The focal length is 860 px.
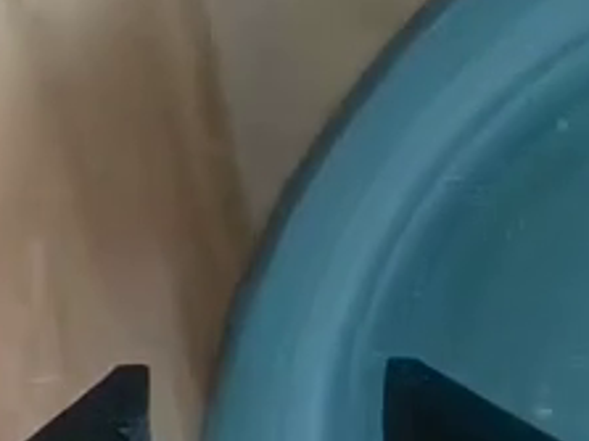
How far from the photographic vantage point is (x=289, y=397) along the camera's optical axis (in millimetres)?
137

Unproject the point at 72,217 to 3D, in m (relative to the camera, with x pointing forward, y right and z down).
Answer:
(0.133, -0.035, 0.000)

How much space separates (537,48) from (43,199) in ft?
0.250

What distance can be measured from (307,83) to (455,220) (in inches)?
1.21

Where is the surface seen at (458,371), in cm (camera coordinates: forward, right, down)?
(13.8, 2.5, 2.4)

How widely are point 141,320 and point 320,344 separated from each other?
0.099ft

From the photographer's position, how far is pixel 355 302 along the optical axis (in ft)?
0.439

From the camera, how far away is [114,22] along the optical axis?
125 mm

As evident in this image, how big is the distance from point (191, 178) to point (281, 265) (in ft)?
0.067

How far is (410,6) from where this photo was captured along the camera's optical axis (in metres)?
0.133

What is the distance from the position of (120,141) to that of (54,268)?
2.4 centimetres

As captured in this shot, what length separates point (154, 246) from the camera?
13.7cm

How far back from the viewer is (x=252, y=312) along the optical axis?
0.131m

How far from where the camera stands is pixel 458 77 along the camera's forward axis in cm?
12.5

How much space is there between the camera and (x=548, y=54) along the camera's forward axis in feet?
0.417

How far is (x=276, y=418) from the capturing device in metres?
0.138

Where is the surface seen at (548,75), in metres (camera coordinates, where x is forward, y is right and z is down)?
(0.128, 0.036, -0.021)
